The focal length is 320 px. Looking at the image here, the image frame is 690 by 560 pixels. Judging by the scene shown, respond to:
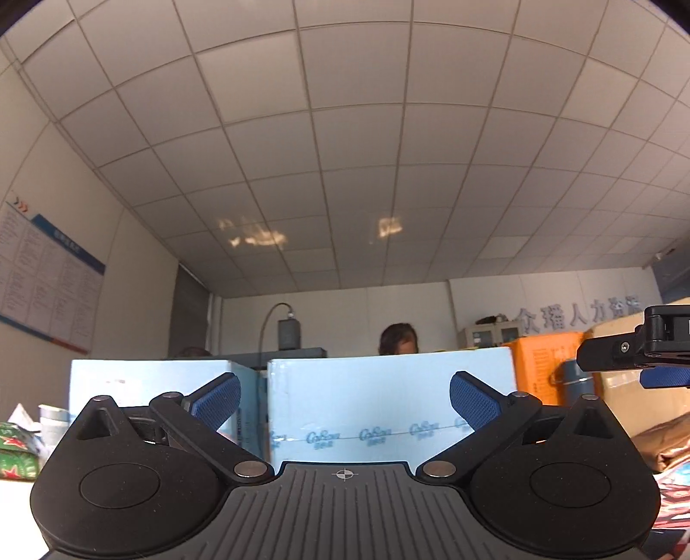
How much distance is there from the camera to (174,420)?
77mm

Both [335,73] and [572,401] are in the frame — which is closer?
[572,401]

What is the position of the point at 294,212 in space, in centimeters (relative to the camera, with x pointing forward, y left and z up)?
(283.8, 47.7, 76.6)

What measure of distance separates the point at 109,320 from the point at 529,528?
2.953 metres

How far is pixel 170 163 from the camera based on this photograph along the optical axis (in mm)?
2055

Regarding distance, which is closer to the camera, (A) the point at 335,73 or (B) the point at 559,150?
(A) the point at 335,73

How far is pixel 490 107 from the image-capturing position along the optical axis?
68.44 inches

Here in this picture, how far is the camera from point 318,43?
133.2 centimetres

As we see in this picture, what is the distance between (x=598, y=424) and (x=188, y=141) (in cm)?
246.4

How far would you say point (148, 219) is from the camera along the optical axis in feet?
8.747

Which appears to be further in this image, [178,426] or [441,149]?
[441,149]

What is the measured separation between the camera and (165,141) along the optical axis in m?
1.847

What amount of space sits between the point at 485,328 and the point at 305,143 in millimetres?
3078

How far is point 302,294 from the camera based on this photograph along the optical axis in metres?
4.590

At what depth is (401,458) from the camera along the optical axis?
48.1cm

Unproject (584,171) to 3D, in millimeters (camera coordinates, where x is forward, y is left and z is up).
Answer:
(2211, -2187, 1153)

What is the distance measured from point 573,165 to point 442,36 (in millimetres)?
1749
